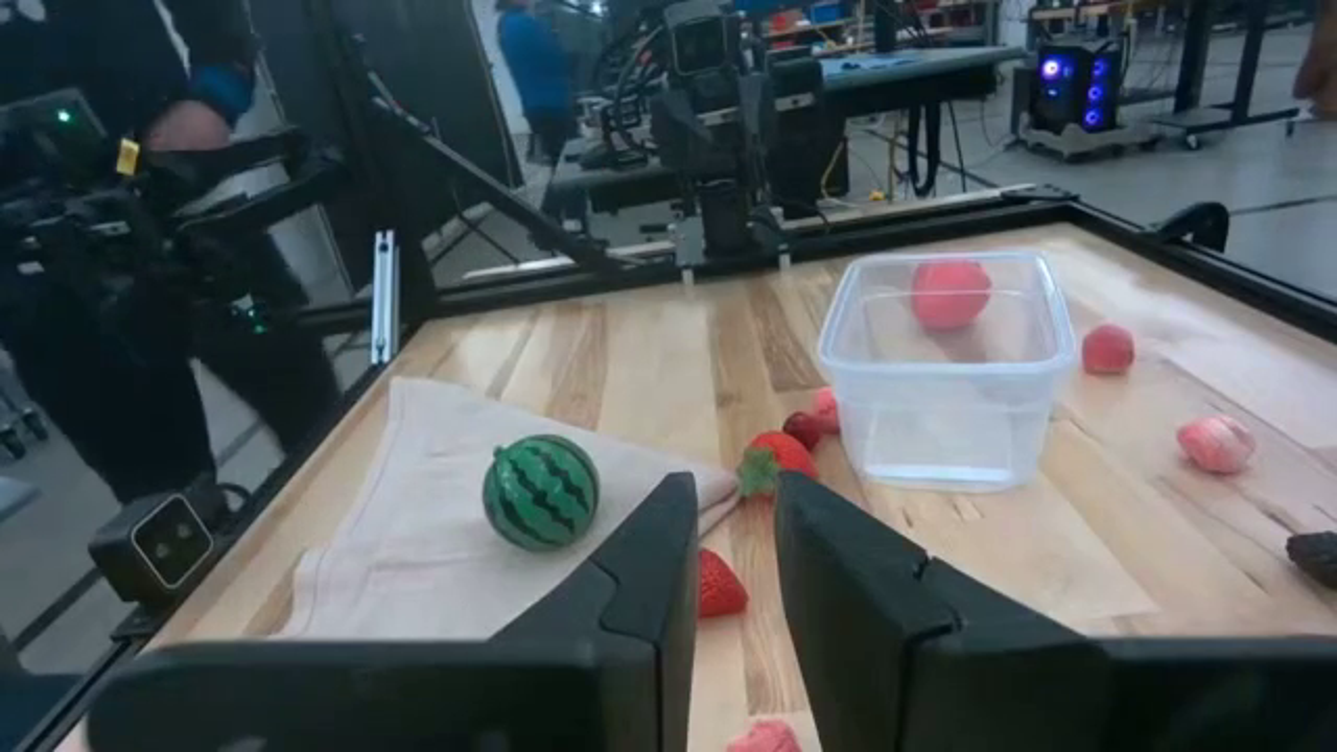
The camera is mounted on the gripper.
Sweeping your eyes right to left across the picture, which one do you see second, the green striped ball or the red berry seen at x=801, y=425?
the green striped ball
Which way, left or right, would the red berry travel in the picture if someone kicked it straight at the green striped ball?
left
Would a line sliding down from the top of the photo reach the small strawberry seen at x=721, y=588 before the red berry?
no
